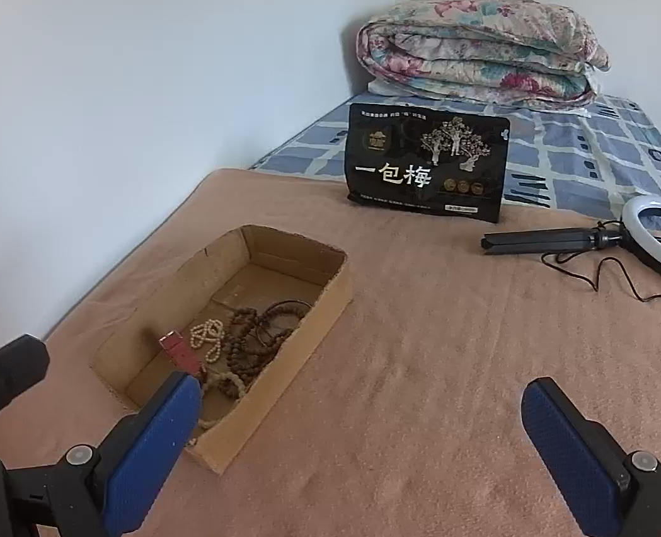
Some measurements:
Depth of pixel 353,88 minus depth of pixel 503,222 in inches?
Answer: approx. 25.6 inches
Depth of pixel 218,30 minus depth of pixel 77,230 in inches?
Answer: approx. 5.3 inches
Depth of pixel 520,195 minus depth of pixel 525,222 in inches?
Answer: approx. 3.6 inches
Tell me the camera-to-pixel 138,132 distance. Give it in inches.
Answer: approx. 21.6 inches
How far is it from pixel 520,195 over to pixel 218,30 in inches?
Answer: approx. 25.2 inches
